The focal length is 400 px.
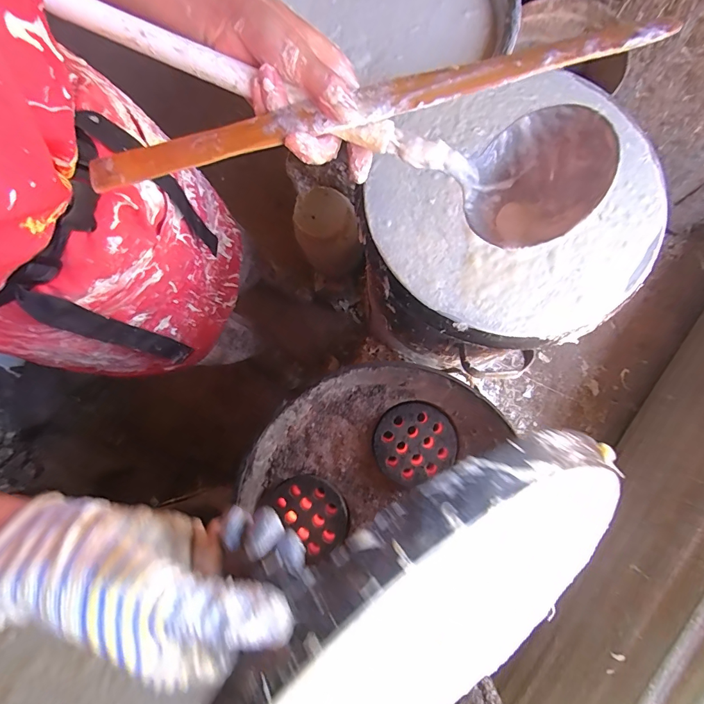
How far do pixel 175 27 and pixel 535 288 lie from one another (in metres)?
0.439

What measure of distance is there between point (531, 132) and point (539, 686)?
1142 millimetres

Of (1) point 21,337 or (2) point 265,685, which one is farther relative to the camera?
(1) point 21,337

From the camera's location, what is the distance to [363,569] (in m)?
0.203

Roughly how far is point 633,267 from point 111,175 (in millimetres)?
566

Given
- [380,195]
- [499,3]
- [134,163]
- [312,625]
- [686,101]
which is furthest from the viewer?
[686,101]

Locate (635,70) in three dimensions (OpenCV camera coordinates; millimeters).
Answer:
(836, -830, 1185)

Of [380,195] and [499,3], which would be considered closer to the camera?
[380,195]

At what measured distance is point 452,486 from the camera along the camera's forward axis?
8.71 inches

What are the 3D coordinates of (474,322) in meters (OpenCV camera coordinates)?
(0.149, -0.036, 0.489)

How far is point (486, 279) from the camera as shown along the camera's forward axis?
495mm

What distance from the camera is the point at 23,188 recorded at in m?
0.244

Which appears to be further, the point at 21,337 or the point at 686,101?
the point at 686,101

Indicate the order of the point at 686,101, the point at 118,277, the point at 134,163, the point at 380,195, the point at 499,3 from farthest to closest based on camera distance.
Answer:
the point at 686,101
the point at 499,3
the point at 380,195
the point at 118,277
the point at 134,163

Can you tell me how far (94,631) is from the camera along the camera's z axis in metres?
0.187

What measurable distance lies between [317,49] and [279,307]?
1.045m

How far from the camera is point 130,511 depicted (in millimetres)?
231

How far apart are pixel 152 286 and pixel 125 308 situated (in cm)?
4.1

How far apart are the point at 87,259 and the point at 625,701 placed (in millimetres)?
1159

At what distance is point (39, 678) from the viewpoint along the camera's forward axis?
1.419ft

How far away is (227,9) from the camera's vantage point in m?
0.272

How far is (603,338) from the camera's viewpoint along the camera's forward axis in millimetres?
1362

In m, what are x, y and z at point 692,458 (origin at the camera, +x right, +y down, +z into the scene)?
(0.852, 0.267, 1.005)
